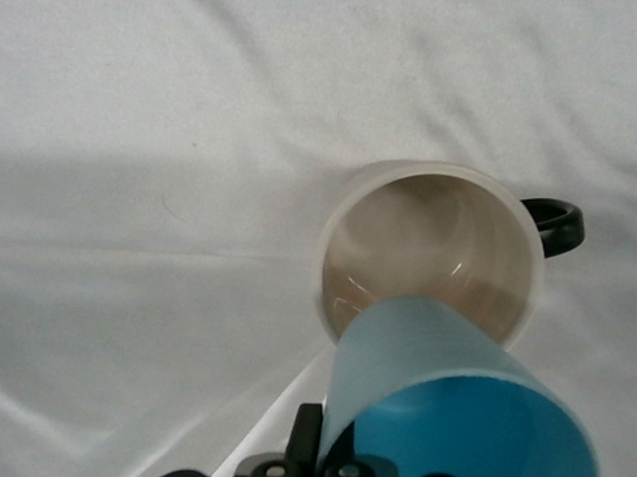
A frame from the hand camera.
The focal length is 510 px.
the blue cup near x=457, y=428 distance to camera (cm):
19.3
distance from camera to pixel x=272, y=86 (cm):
26.7
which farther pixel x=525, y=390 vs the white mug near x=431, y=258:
white mug near x=431, y=258
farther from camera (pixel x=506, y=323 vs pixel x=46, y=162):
pixel x=46, y=162
